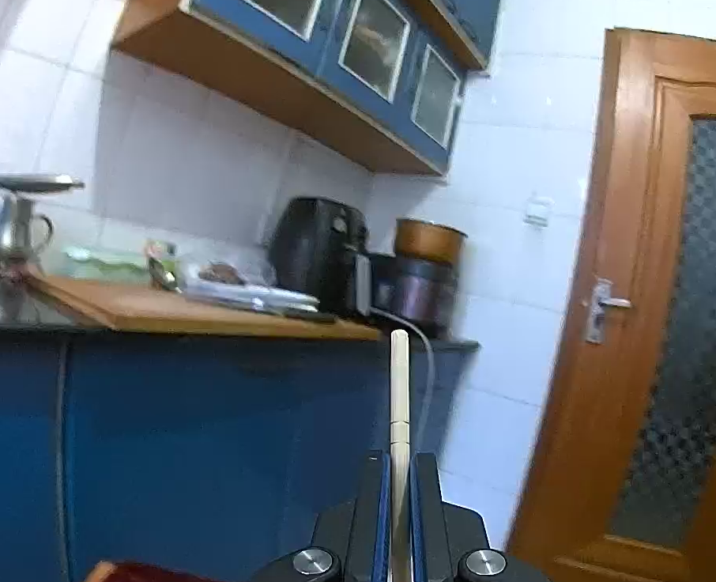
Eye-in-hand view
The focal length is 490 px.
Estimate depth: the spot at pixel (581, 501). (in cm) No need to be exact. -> 120 centimetres
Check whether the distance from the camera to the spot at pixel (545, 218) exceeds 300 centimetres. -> No
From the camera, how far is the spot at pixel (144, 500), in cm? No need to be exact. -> 62 centimetres
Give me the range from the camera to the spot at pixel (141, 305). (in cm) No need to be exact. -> 63 centimetres
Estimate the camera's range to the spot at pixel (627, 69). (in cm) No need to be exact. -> 125 centimetres
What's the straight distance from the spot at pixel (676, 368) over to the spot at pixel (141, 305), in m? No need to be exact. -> 1.29 metres
